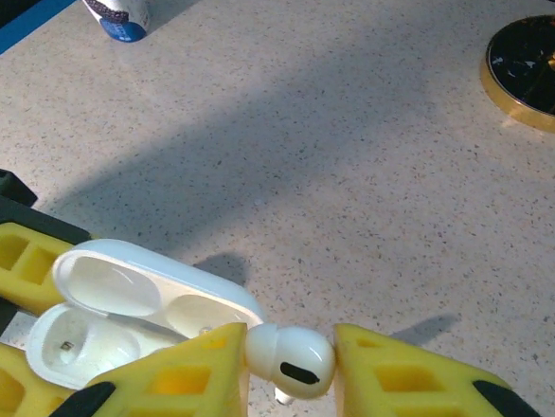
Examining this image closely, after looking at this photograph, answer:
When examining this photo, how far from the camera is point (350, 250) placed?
1.058 ft

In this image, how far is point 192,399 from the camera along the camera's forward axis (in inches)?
2.34

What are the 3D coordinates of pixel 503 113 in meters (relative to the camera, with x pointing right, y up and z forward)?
(0.231, 0.097, 0.370)

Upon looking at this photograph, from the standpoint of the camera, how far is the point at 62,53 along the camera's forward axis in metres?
0.508

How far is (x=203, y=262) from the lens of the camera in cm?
33.4

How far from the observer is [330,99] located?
16.08 inches

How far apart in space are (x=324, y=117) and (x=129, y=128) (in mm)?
221

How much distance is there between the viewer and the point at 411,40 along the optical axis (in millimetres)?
437

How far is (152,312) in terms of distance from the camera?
104 millimetres

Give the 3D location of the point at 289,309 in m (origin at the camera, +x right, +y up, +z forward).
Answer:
(0.010, -0.083, 0.305)

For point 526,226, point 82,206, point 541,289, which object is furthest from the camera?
point 82,206

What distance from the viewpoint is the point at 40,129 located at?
0.442 m

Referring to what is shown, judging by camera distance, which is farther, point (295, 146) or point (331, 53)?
point (331, 53)

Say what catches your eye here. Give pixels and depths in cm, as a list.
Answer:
- open case (133, 301): 10.3 cm

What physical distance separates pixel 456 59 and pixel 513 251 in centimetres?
23.4

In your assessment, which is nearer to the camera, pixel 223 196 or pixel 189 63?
pixel 223 196

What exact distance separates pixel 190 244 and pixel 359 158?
0.182 m

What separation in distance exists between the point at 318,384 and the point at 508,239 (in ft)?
0.969
